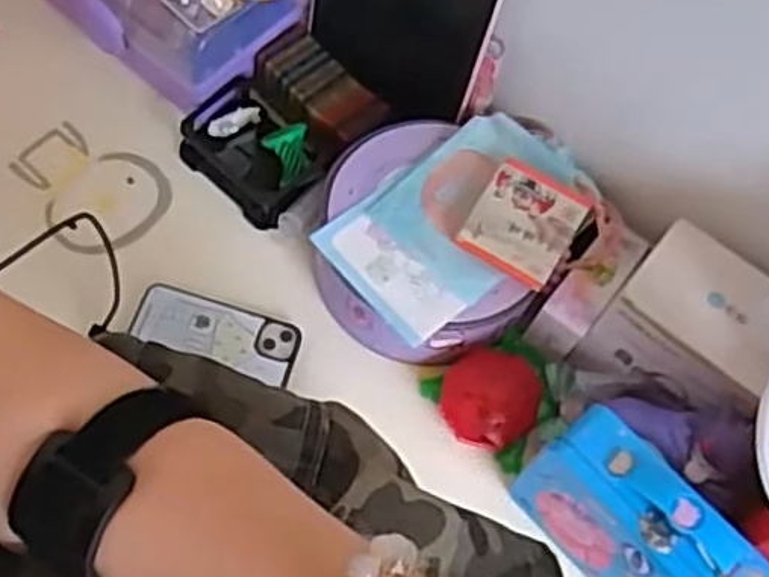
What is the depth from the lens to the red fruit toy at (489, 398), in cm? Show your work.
Edges: (461, 354), (534, 453)
Real span across the view ~ 10.7 cm
Span in the image = sqrt((534 - 461)**2 + (453 - 354)**2) = 123 px
Focal length ~ 920 px
Distance from the camera = focal length * real span / span in the image = 920 * 10.7 / 123 = 80.0 cm
